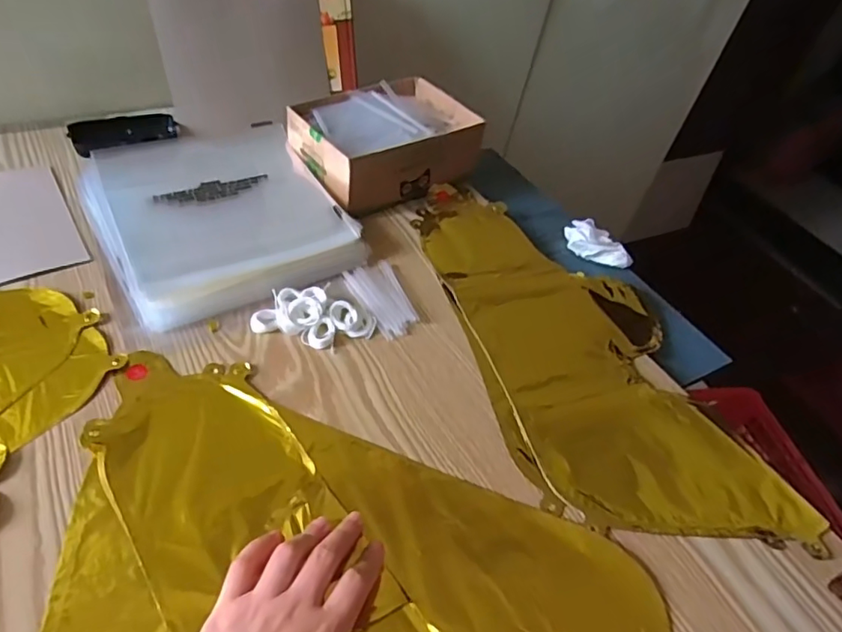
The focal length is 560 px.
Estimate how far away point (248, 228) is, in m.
0.53
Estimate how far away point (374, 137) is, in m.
0.58
